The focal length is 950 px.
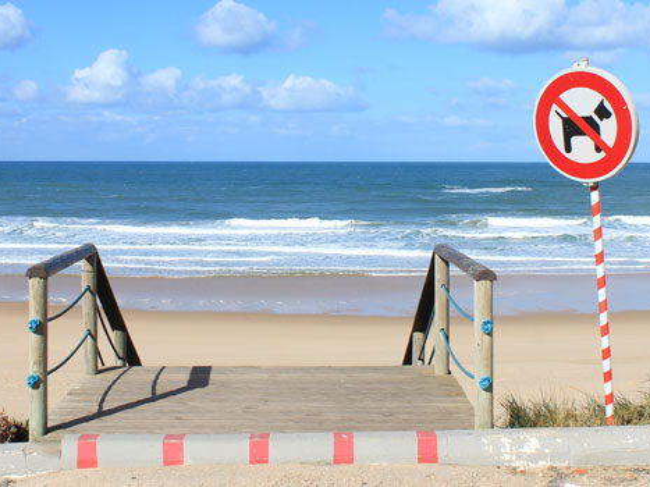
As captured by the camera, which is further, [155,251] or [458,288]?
[155,251]

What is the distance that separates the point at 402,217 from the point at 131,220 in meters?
11.5

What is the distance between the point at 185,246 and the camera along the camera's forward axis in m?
25.7

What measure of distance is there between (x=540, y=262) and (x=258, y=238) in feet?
33.4

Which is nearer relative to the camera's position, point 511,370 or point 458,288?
point 511,370

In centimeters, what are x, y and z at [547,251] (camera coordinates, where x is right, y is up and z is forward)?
(576, -20, 2462)

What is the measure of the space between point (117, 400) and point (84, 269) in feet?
3.48

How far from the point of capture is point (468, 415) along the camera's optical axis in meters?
5.48

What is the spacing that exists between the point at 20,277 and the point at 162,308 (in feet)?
16.4

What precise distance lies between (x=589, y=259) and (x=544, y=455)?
60.6 ft

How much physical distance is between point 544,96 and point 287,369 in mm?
2942

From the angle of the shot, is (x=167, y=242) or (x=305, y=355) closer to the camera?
(x=305, y=355)

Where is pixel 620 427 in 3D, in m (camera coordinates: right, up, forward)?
(1.48, -0.92, 4.77)

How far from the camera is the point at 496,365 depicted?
391 inches

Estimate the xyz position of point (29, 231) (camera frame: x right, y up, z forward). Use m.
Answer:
(-9.77, 0.39, 31.12)

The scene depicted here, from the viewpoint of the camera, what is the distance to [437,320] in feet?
20.5

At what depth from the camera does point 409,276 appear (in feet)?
61.4

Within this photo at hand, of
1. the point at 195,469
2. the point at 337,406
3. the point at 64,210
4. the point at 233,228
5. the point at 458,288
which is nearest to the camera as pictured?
the point at 195,469

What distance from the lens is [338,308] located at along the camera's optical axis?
14.6 m

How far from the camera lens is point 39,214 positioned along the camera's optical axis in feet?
134

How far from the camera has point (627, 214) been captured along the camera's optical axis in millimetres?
43000

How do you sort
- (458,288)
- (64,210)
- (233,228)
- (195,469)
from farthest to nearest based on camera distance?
(64,210), (233,228), (458,288), (195,469)

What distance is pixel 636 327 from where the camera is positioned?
12711 millimetres
